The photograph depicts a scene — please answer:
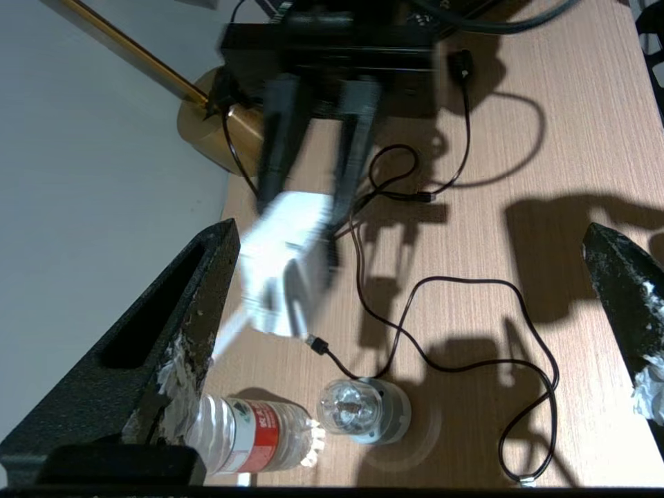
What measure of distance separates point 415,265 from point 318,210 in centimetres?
28.8

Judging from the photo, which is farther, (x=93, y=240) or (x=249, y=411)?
(x=93, y=240)

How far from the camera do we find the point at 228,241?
10.4cm

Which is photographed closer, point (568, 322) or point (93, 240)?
point (568, 322)

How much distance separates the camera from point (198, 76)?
73.3cm

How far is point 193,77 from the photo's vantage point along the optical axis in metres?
0.725

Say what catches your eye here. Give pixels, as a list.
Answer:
- round clear-and-white gadget (363, 409)
- small water bottle (250, 435)

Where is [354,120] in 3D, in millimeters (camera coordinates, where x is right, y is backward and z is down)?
(12, -225, -65)

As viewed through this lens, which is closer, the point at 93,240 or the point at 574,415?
the point at 574,415

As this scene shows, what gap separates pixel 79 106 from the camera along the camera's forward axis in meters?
0.567

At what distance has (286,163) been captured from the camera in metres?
0.237

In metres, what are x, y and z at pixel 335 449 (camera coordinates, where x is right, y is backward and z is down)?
(0.004, -0.467, 0.209)

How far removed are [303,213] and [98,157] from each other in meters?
0.465

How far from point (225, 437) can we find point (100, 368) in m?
0.351

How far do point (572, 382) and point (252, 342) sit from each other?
1.246 ft

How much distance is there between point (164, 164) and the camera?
65.7cm

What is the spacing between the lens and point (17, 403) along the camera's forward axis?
1.553ft

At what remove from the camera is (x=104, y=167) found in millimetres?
582
